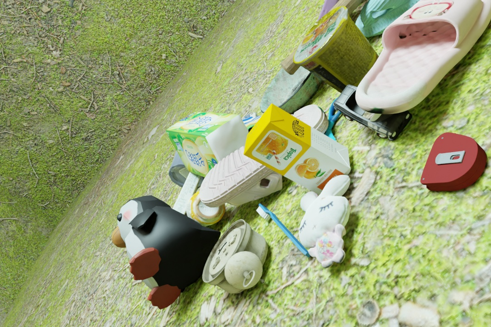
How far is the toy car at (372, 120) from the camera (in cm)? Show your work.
Edges: (336, 98), (403, 129)
True span ≈ 8.8 cm
Span in pixels = √((403 − 336)² + (129 − 98)²) = 74 px
Focal length ≈ 420 px
Depth = focal length × true span / span in pixels = 420 × 8.8 / 74 = 49.9 cm
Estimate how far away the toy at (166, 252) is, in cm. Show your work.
Edges: (113, 232), (199, 278)
True span ≈ 16.1 cm
Span in pixels = √((199 − 113)² + (278 − 232)²) = 98 px
Depth = focal length × true span / span in pixels = 420 × 16.1 / 98 = 69.0 cm
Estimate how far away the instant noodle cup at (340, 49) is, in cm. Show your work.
Edges: (349, 10), (305, 68)
True span ≈ 10.2 cm
Span in pixels = √((349 − 305)² + (68 − 10)²) = 73 px
Depth = focal length × true span / span in pixels = 420 × 10.2 / 73 = 58.7 cm
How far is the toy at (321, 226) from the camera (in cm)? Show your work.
Edges: (335, 176), (329, 266)
True span ≈ 10.1 cm
Span in pixels = √((335 − 329)² + (266 − 176)²) = 90 px
Depth = focal length × true span / span in pixels = 420 × 10.1 / 90 = 47.1 cm
